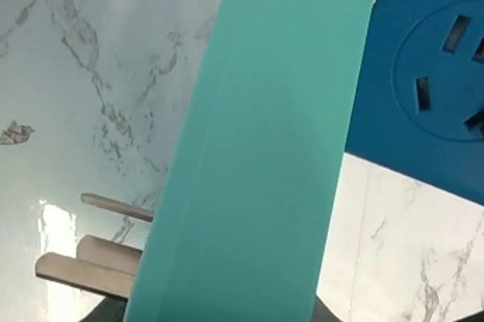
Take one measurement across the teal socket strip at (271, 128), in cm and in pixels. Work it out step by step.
Actual size ≈ 3.0 cm
Endpoints: (189, 111), (343, 143)
Apparent size = √((343 − 189)² + (143 − 111)²) = 157 px
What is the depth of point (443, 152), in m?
0.125
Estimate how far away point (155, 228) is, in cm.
9.5
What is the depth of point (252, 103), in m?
0.104
